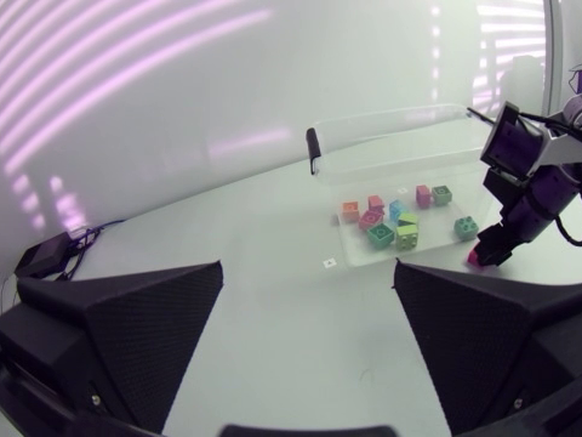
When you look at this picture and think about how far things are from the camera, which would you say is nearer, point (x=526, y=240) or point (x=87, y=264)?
That's point (x=526, y=240).

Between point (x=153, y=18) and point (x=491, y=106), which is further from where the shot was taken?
point (x=491, y=106)

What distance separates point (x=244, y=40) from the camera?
It's about 53.4 cm away.

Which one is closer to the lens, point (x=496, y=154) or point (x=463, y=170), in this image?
Point (x=496, y=154) is nearer the lens.

